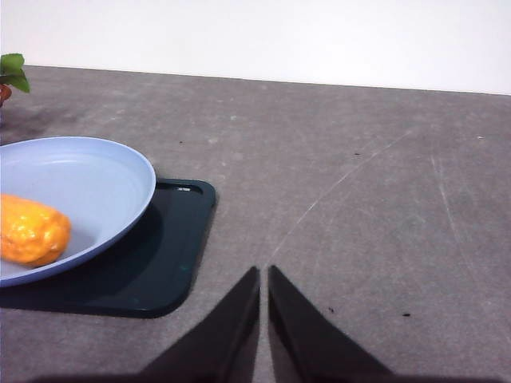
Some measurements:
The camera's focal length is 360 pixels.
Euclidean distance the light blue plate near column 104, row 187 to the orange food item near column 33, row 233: 120 mm
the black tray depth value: 273 mm
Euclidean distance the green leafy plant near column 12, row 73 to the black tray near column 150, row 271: 312 mm
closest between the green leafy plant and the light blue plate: the light blue plate
